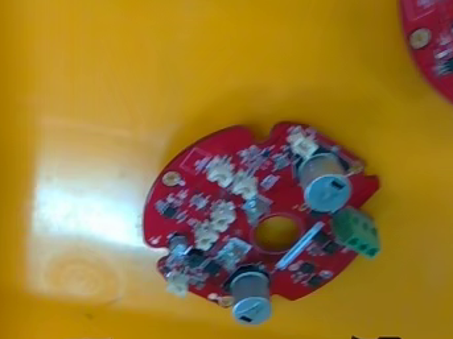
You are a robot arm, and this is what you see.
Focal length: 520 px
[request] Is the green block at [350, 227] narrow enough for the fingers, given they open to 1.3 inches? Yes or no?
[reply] Yes.
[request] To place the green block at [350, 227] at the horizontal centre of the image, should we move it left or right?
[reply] Left.
